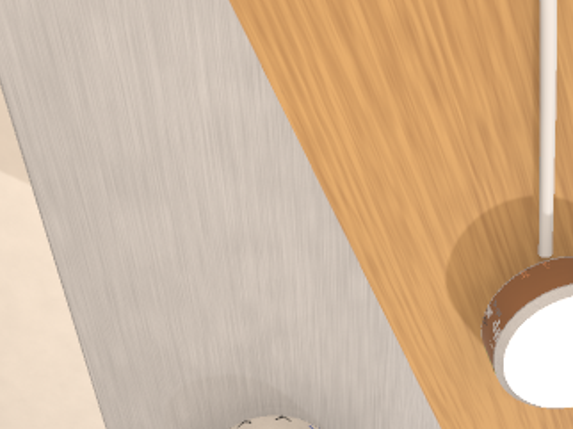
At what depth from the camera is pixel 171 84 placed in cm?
30.6

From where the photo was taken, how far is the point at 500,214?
33.2 centimetres

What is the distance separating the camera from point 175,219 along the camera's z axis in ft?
1.10

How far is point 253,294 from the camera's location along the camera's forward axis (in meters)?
0.35

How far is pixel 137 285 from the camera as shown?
353 millimetres

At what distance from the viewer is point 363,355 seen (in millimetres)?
373

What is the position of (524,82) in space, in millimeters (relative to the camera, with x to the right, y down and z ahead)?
(110, -59, 304)

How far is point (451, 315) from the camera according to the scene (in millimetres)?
359

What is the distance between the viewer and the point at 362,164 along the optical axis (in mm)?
321

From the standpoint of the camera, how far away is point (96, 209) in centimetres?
33.3
